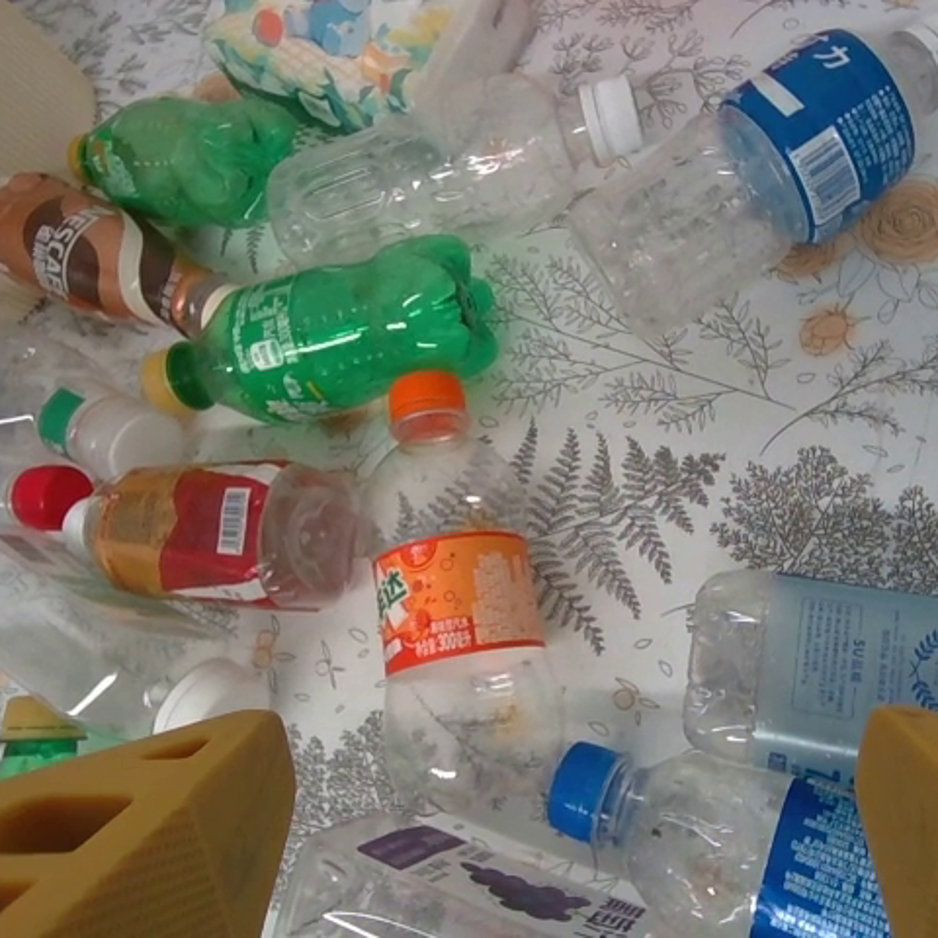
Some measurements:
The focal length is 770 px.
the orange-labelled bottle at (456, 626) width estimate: 5.4 centimeters
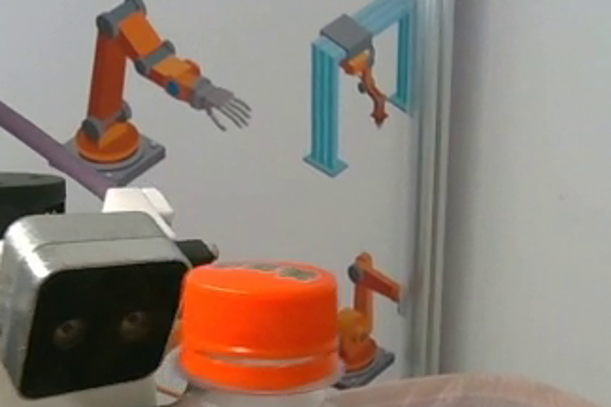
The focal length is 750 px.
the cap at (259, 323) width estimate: 2.9 centimeters
